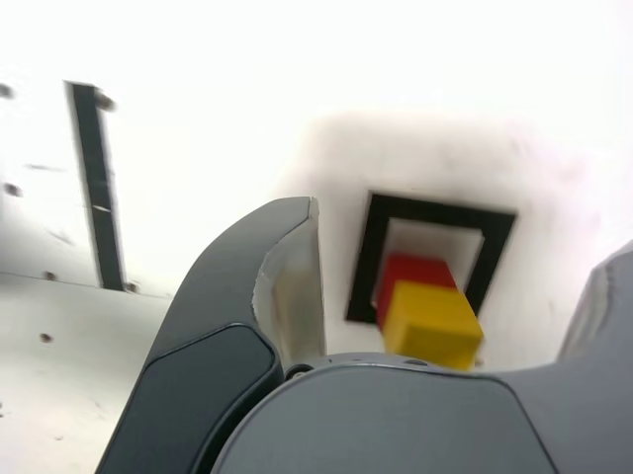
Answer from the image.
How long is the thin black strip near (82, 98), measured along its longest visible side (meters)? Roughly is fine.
roughly 0.15 metres
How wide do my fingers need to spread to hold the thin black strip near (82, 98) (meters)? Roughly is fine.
roughly 0.02 metres
